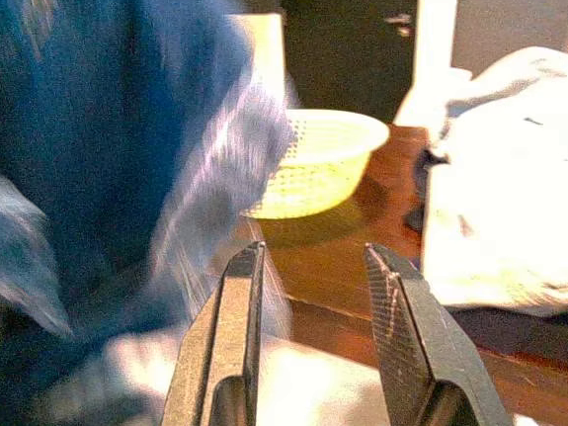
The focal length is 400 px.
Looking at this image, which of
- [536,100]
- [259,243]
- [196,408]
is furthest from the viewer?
[536,100]

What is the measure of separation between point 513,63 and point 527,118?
0.373ft

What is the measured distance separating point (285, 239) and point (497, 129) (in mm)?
216

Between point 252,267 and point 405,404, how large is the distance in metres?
0.041

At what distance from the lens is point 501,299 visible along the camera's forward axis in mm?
252

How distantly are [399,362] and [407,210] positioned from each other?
361mm

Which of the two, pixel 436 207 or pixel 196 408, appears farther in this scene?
pixel 436 207

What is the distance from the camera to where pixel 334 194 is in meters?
0.448

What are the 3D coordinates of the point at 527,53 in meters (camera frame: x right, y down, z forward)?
(0.251, -0.165, 0.413)

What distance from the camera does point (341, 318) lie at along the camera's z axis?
305 millimetres

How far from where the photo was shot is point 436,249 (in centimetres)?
30.1

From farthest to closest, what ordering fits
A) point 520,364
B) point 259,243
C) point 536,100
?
point 536,100, point 520,364, point 259,243

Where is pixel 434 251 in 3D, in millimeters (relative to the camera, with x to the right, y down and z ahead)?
(112, 29, 302)

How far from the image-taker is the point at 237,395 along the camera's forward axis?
6.8cm

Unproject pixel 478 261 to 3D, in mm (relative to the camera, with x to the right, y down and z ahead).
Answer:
(130, 32, 269)

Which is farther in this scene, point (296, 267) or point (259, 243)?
point (296, 267)

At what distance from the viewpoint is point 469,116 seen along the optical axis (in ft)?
1.286

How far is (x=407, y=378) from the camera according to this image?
0.076 metres

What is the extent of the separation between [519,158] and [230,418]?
0.316 m

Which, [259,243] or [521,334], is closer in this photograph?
[259,243]

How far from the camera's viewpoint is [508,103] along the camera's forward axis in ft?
1.225

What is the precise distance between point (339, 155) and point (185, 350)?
351mm

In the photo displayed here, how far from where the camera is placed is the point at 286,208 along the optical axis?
448 millimetres
